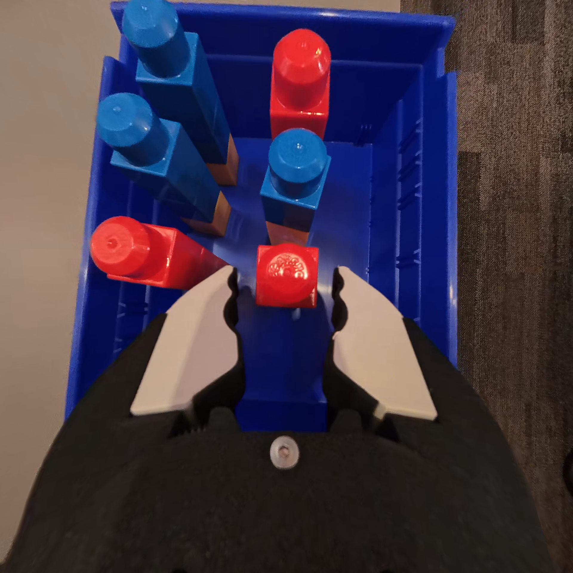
Question: What's the range from the camera to the spot at (320, 512)? Use millimetres. Reply in plain English.
Answer: It's 41 millimetres away.

Question: What's the range from the camera to the spot at (10, 530)? Use millimetres. Reply in plain English.
Answer: It's 224 millimetres away.

Question: What's the range from the camera to the spot at (121, 442)? Use millimetres. Reply in plain English.
Answer: It's 54 millimetres away.

Question: What's the range from the camera to the spot at (376, 33)? Use millimetres. Reply in plain English.
Answer: It's 155 millimetres away.

Question: What's the range from the camera to the spot at (39, 203)? Use millimetres. Reply in plain English.
Answer: It's 244 millimetres away.

Question: What's the range from the camera to the spot at (76, 397)? Use millimetres. Reply in plain English.
Answer: It's 135 millimetres away.

Question: Based on this photo, what's the distance between the spot at (376, 33) and the spot at (320, 512)? Use millimetres. Reply in plain English.
Answer: Around 237 millimetres.

